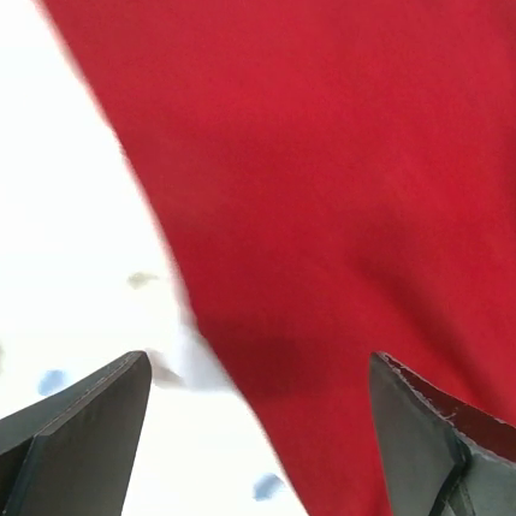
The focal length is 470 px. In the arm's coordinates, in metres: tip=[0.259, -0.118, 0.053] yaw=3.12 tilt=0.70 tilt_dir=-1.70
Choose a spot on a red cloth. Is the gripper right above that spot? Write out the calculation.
Red cloth: pixel (410, 175)
Spot straight below the gripper: (251, 329)
Offset right in the picture ≈ 0.064 m
Offset up in the picture ≈ 0.062 m
Picture right, in the arm's axes = (cos(yaw), sin(yaw)) = (cos(3.12), sin(3.12)) = (-1.000, 0.022)
Picture up, in the arm's axes = (-sin(yaw), cos(yaw)) = (-0.022, -1.000)
Move = offset right * picture right + offset up * picture up = 0.064 * (-1.000, 0.022) + 0.062 * (-0.022, -1.000) = (-0.065, -0.061) m
New position = tip + move = (0.259, -0.118) + (-0.065, -0.061) = (0.194, -0.179) m
Length of the move = sqrt((-0.065)^2 + (-0.061)^2) = 0.089 m
Lined up (within 0.02 m)? 0.089 >= 0.02, so no
